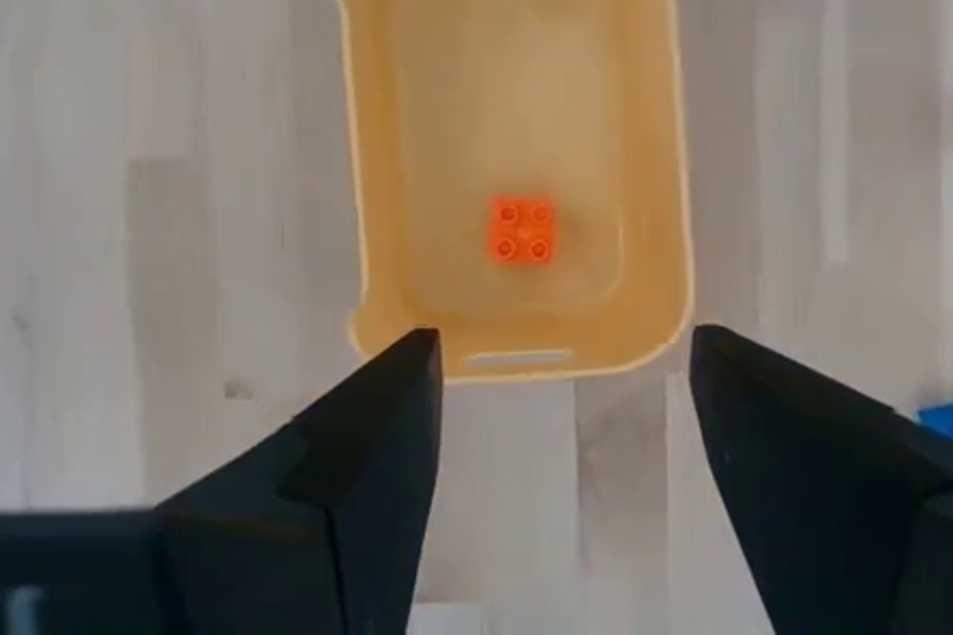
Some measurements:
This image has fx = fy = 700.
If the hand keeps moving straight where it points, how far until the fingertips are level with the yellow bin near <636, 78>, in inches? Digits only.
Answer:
9.5
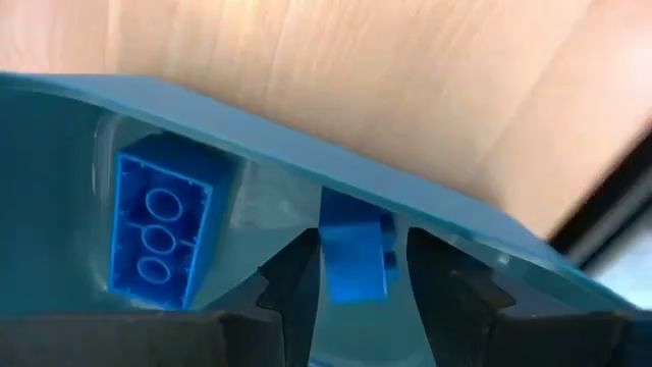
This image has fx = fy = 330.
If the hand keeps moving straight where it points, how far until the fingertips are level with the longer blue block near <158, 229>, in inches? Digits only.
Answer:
0.4
